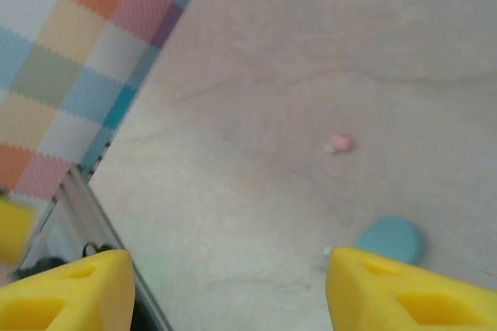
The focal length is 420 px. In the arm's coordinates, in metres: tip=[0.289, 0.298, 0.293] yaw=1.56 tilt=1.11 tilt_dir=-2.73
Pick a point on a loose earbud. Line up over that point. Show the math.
Loose earbud: pixel (340, 142)
Spot straight below the gripper: (491, 315)
Error right in the picture ≈ -0.085 m
Error up in the picture ≈ 0.152 m
Picture right, in the arm's axes = (cos(yaw), sin(yaw)) = (cos(1.56), sin(1.56)) = (0.011, 1.000)
Picture up, in the arm's axes = (-sin(yaw), cos(yaw)) = (-1.000, 0.011)
Move = error right · picture right + error up · picture up = -0.085 · (0.011, 1.000) + 0.152 · (-1.000, 0.011) = (-0.153, -0.083) m
Target = tip + move = (0.289, 0.298) + (-0.153, -0.083) = (0.136, 0.215) m
Distance to move = √((-0.153)² + (-0.083)²) = 0.174 m
Already lined up (within 0.02 m)? 0.174 ≥ 0.02, so no
